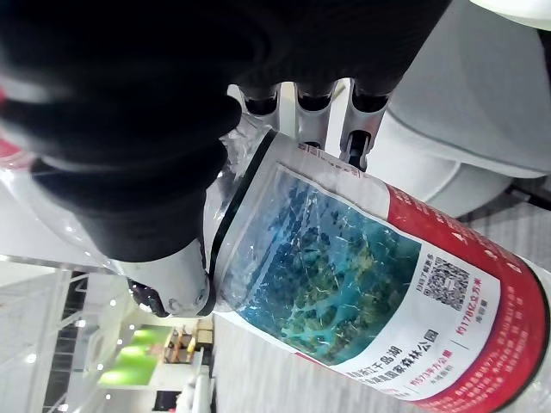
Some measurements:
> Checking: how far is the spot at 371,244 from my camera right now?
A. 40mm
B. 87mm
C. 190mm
B
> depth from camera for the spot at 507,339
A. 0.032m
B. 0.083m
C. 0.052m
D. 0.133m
B
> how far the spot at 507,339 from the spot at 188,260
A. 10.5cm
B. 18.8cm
A
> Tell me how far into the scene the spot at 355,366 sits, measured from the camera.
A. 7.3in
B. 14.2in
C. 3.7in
C
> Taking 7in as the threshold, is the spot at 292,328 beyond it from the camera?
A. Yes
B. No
B
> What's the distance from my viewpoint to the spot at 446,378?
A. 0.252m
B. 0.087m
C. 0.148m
B
